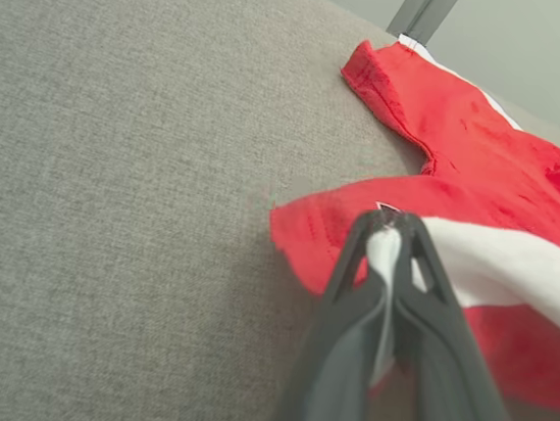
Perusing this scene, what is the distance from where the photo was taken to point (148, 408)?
0.528 ft

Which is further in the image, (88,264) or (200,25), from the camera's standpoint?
(200,25)

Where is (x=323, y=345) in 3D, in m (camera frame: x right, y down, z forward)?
(0.006, 0.019, 0.071)

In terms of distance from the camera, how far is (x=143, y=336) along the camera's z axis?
0.172 metres

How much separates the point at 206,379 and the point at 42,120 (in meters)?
0.116

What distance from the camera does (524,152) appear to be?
1.127 feet

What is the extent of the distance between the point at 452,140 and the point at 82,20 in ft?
0.710

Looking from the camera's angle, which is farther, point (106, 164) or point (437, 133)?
point (437, 133)

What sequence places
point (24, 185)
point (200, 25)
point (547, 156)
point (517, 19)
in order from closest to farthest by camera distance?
point (24, 185) < point (200, 25) < point (547, 156) < point (517, 19)

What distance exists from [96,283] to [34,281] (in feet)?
0.057

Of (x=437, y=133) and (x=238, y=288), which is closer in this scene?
(x=238, y=288)

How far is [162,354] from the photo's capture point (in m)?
0.171

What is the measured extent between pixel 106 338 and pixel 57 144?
0.078m

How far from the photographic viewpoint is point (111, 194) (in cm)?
19.7

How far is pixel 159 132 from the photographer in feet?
0.741

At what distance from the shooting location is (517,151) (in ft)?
1.123

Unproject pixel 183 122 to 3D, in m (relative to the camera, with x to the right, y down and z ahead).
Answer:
(-0.043, -0.040, 0.236)

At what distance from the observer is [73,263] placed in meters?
0.177

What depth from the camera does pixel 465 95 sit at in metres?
0.351

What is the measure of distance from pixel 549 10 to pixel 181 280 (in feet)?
2.803

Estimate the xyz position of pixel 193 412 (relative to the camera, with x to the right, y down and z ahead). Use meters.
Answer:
(-0.027, 0.064, 0.165)

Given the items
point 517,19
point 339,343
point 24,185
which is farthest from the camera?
point 517,19

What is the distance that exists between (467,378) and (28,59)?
22.0 cm
